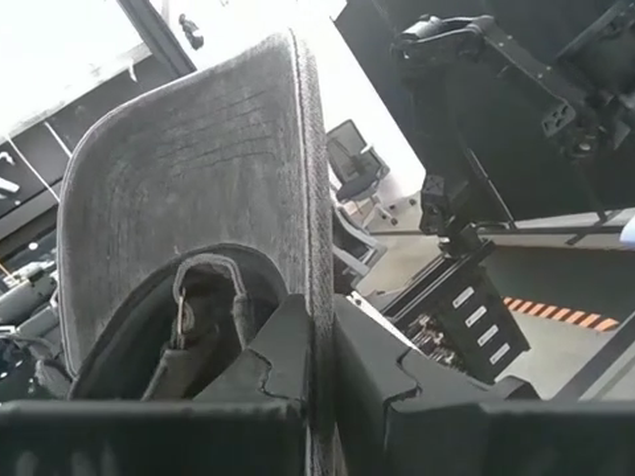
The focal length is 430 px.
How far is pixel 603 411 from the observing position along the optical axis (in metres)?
0.038

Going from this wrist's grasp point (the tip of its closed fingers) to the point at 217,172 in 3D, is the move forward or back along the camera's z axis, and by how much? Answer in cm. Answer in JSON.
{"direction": "forward", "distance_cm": 7.2}

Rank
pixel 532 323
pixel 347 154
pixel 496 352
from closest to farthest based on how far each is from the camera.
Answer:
pixel 496 352, pixel 532 323, pixel 347 154

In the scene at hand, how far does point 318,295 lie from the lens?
95 mm

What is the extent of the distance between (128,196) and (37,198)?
4.347 meters

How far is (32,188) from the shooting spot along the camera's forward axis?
147.47 inches

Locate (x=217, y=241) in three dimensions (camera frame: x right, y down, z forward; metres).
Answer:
(-0.044, 0.001, 0.183)

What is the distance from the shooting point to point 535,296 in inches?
83.84

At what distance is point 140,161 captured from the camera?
0.199 metres

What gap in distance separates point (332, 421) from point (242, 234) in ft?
0.324

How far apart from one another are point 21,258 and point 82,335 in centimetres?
431.2

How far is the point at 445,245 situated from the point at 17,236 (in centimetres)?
412.3

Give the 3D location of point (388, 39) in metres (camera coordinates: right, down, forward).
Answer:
(0.403, -1.152, 2.525)

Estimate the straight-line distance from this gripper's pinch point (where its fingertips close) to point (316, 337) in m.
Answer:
0.019

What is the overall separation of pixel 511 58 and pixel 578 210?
7.493 feet

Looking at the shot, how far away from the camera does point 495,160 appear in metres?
2.633

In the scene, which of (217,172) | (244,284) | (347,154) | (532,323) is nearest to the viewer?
(244,284)

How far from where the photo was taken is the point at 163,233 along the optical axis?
0.197 meters

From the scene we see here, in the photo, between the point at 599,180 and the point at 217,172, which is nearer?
the point at 217,172

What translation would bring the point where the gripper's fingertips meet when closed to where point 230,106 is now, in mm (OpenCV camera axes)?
(-36, -74, 63)

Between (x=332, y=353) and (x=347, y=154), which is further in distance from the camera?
(x=347, y=154)

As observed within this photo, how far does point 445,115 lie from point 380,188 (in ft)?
10.400

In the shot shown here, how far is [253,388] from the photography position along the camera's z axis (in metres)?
0.061

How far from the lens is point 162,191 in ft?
0.647

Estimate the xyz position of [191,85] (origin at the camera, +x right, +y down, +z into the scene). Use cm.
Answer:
(-5.5, -6.6, 18.1)

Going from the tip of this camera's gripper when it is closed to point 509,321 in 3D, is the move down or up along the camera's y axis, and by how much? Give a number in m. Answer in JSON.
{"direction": "down", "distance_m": 0.126}

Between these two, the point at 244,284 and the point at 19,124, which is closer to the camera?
the point at 244,284
